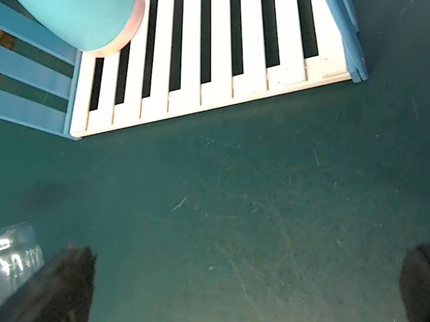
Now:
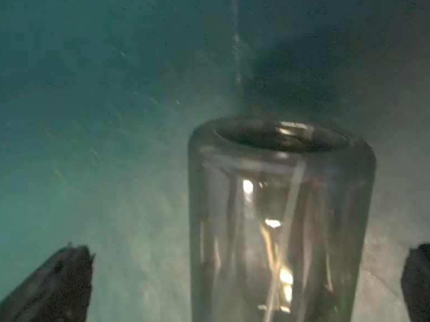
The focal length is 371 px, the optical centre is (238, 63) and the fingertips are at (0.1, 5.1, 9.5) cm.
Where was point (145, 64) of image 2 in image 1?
[361, 262]
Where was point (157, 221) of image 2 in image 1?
out of view
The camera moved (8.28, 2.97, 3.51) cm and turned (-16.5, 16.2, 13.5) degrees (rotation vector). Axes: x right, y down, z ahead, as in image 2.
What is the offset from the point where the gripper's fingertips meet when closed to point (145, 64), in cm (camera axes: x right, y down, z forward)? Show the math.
Match in image 1: (361, 262)
Lens distortion: small
Corrected for the turn = (361, 262) rotated by (16.5, -16.2, -13.5) degrees = (271, 116)
Parallax in x = 271 − 145 = 126 px
Pixels from centre = 271 − 238 = 33 px
Depth = (focal length × move right − pixels from centre × move ahead) / parallax = (371 × 8.28 − 33 × 3.51) / 126 = (3071.88 − 115.83) / 126 = 2956.05 / 126 = 23.5 cm
Right of the camera = (x − centre x) × depth / focal length = (145 − 238) × 23.5 / 371 = -5.9 cm
Down from the camera = (y − centre y) × depth / focal length = (64 − 63) × 23.5 / 371 = 0.1 cm
From the fingertips = (right, down, depth) − fingertips = (-5.9, 0.1, 23.5) − (0.1, 5.1, 9.5) = (-6.0, -5.0, 14.0) cm
Between the fingers? no
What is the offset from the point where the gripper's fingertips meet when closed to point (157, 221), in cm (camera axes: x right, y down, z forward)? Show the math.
Match in image 1: out of view, so can't triangulate
Depth by eye ≈ 22.8 cm
Right of the camera ≈ -5.0 cm
Down from the camera ≈ 9.1 cm
From the fingertips = (right, down, depth) − fingertips = (-5.0, 9.1, 22.8) − (0.1, 5.1, 9.5) = (-5.1, 4.0, 13.3) cm
Between the fingers? no
